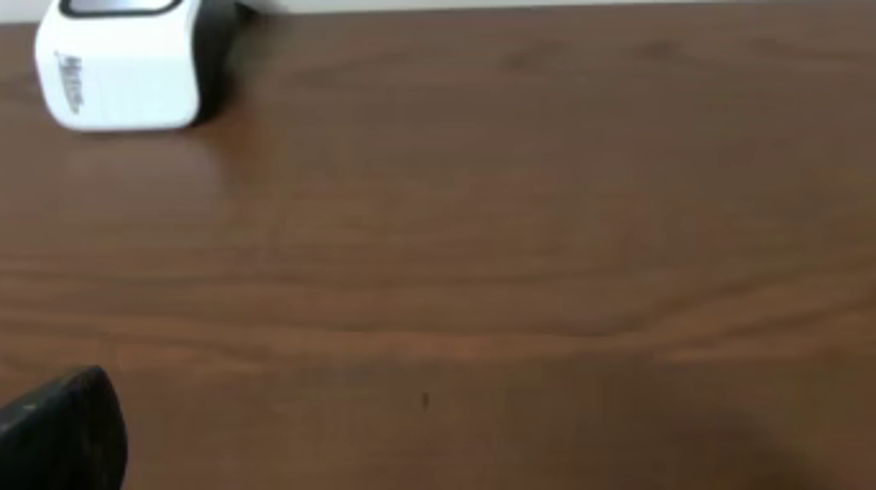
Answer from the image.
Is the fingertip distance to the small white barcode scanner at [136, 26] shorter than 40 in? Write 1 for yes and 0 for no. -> 1
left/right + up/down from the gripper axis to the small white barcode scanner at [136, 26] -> left: 8.3 in, then down: 2.4 in
